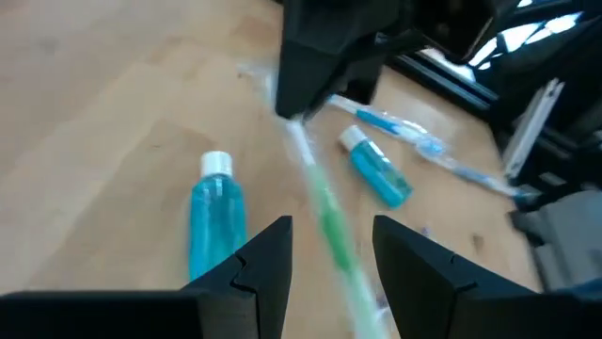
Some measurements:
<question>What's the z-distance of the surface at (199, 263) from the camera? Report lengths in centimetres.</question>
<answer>18.0 cm</answer>
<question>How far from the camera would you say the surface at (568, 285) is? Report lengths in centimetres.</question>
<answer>34.5 cm</answer>
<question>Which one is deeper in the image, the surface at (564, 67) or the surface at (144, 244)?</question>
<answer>the surface at (564, 67)</answer>
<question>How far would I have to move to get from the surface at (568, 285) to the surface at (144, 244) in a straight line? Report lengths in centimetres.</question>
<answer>43.9 cm</answer>
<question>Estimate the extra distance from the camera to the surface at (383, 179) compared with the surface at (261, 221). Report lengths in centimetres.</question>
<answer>6.2 cm</answer>
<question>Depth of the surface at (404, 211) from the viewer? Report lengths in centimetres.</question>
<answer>29.9 cm</answer>
